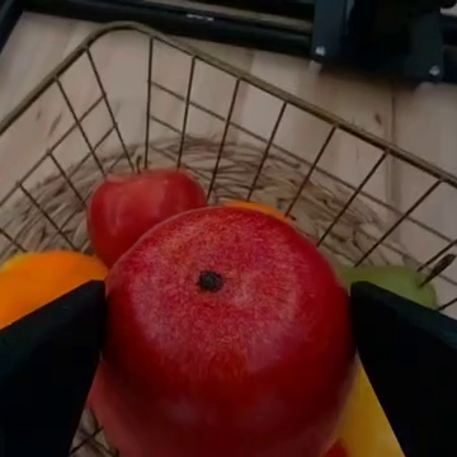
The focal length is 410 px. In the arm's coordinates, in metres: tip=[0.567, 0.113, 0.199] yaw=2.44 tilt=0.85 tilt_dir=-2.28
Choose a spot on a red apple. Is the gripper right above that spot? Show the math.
Red apple: at (224, 333)
Spot straight below the gripper: (234, 304)
Offset right in the image ≈ -0.004 m
Offset up in the image ≈ -0.012 m
Image right, in the arm's axes = (cos(yaw), sin(yaw)) = (cos(2.44), sin(2.44)) = (-0.764, 0.645)
Image up, in the arm's axes = (-sin(yaw), cos(yaw)) = (-0.645, -0.764)
Move = offset right × image right + offset up × image up = -0.004 × (-0.764, 0.645) + (-0.012) × (-0.645, -0.764) = (0.011, 0.007) m
New position = tip + move = (0.567, 0.113) + (0.011, 0.007) = (0.578, 0.120) m
Distance to move = √(0.011² + 0.007²) = 0.013 m
Lined up (within 0.02 m)? 0.013 < 0.02, so yes
